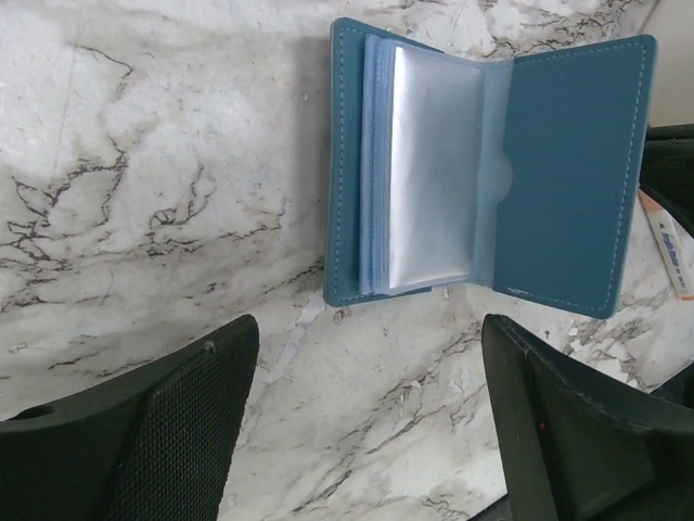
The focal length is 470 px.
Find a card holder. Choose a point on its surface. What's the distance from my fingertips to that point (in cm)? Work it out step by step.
Where the fingertips would meet: pixel (369, 325), depth ≈ 14.9 cm
Card holder: pixel (485, 151), depth ≈ 20.4 cm
Ahead = object depth − fingertip depth = 20.4 − 14.9 = 5.5 cm
Right of the fingertips ≈ 4.7 cm
Down from the fingertips ≈ -6.9 cm
Straight-line distance = √(ahead² + right² + down²) = √(5.5² + 4.7² + (-6.9)²) = 10.0 cm
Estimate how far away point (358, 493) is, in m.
0.22
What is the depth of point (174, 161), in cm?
15.6
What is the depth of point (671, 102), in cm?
26.5
